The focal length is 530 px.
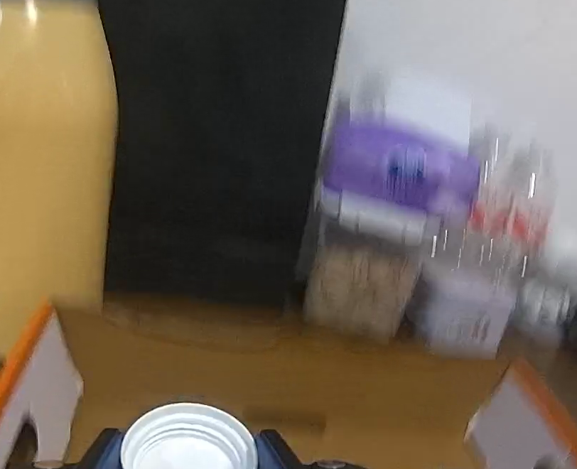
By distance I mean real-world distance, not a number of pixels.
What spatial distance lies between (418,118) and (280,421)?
0.32 m

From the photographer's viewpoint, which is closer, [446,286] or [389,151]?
[389,151]

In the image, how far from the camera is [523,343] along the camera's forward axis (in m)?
0.59

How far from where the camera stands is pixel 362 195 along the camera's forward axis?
47.0 centimetres

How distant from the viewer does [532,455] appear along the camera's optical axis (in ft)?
1.01

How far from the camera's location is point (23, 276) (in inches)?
12.77

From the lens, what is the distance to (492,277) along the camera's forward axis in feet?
1.91

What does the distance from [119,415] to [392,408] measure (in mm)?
190

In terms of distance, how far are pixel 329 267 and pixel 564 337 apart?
1.243ft

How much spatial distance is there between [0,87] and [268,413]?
275mm

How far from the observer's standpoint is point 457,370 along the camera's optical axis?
35.5 centimetres

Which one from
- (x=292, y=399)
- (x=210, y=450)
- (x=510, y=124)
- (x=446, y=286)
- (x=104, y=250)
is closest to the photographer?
(x=210, y=450)

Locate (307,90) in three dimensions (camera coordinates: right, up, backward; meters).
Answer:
(0.019, 0.125, -0.450)

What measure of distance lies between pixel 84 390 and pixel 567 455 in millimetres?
318

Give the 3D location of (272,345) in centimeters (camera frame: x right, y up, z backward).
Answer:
(-0.9, -6.9, -32.8)

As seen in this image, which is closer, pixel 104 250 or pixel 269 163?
pixel 104 250

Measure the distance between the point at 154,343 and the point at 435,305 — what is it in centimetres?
30.8

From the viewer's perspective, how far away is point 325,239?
489mm

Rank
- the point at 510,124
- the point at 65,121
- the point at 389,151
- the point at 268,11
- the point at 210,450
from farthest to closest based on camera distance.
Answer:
the point at 510,124 > the point at 389,151 > the point at 268,11 > the point at 65,121 > the point at 210,450

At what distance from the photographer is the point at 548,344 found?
60.4cm

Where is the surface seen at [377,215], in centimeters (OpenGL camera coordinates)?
(7.9, 1.8, -46.5)

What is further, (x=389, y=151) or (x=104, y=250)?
(x=389, y=151)

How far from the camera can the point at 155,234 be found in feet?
1.56
